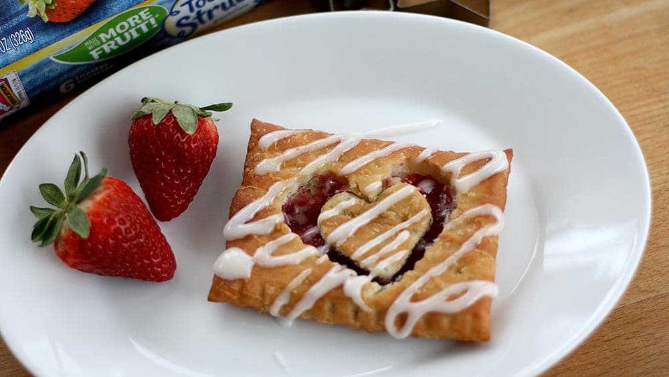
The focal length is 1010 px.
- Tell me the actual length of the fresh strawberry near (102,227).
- 5.8 centimeters
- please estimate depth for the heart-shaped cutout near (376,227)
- 38.4 centimeters
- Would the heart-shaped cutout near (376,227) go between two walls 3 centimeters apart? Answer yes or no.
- no
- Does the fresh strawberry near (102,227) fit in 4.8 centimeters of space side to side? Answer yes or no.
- yes
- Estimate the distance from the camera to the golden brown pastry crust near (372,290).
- 36.8 centimeters
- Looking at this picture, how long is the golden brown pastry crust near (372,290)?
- 9.9 centimeters
